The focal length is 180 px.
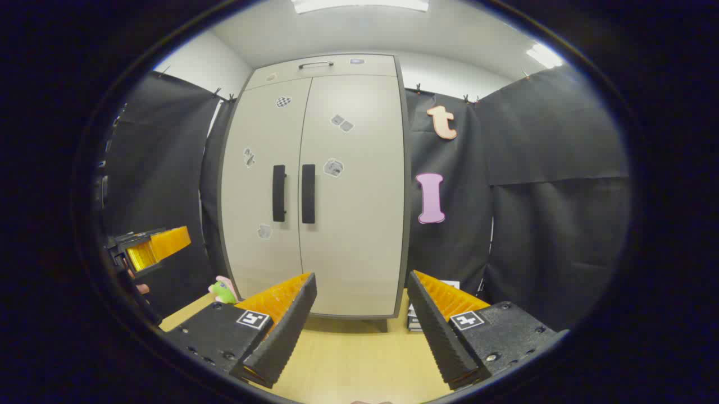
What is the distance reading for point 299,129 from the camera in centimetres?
40.4

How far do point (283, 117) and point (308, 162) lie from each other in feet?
0.572

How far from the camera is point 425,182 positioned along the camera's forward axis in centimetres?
95.5

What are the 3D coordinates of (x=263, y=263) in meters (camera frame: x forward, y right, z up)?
(0.433, -0.277, -0.184)

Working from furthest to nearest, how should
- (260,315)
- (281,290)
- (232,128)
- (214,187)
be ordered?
(214,187) > (232,128) > (281,290) > (260,315)

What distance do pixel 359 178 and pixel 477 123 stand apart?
1.152m

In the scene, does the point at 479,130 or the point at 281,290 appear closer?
the point at 281,290

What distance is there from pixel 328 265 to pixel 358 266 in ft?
0.249

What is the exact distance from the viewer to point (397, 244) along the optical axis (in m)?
0.427

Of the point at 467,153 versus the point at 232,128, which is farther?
the point at 467,153

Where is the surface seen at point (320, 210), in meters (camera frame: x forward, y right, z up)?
(0.418, -0.096, -0.010)

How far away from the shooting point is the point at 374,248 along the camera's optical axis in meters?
0.428

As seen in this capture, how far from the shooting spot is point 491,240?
37.11 inches

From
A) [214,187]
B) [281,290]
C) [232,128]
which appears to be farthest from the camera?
[214,187]

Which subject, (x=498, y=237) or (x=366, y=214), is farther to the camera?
(x=498, y=237)

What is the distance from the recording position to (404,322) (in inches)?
21.70

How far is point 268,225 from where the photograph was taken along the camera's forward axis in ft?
1.386

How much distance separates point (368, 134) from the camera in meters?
0.404

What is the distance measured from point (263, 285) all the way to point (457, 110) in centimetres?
152.3

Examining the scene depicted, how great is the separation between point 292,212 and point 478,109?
4.618 ft

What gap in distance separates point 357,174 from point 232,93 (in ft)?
4.641

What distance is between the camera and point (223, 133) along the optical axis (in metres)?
0.865

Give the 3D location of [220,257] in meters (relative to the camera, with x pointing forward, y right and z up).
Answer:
(0.898, -0.949, -0.391)
